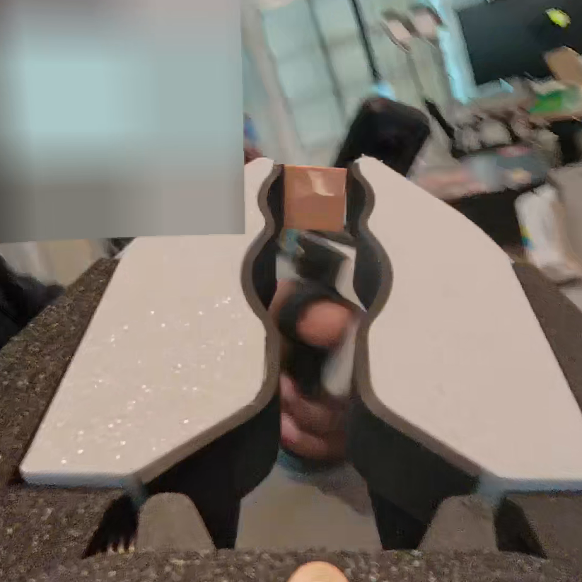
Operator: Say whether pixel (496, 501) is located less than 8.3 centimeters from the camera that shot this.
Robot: Yep.
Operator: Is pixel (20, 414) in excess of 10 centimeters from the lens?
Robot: Nope.
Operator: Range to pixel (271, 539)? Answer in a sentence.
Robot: Relative to the camera, pixel (271, 539) sits at a depth of 28 centimeters.
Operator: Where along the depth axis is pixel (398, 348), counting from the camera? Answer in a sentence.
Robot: Seen from the camera, pixel (398, 348) lies at a depth of 8 centimeters.
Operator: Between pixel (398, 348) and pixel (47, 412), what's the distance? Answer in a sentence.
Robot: The Euclidean distance from pixel (398, 348) to pixel (47, 412) measures 5 centimeters.
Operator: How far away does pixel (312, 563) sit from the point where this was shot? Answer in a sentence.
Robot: From the lens, pixel (312, 563) is about 6 centimeters away.
